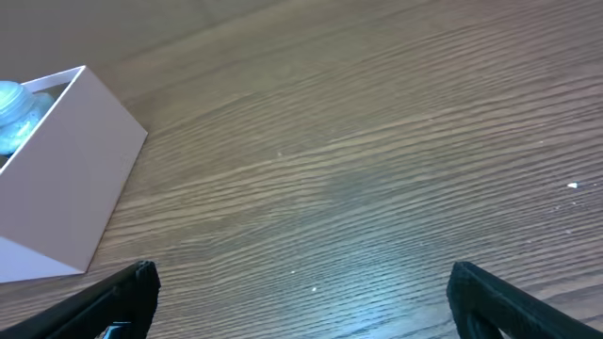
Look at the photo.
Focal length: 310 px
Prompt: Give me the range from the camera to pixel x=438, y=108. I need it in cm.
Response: 28.6

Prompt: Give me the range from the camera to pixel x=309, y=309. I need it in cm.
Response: 20.7

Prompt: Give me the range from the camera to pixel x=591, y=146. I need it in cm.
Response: 22.4

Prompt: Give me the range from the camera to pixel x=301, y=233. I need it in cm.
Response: 24.4

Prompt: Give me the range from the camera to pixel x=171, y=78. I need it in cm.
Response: 47.4

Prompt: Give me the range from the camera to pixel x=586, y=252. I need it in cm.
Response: 18.3

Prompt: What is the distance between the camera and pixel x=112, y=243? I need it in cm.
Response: 29.2

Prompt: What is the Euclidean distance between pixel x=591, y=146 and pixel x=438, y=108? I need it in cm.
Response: 11.2

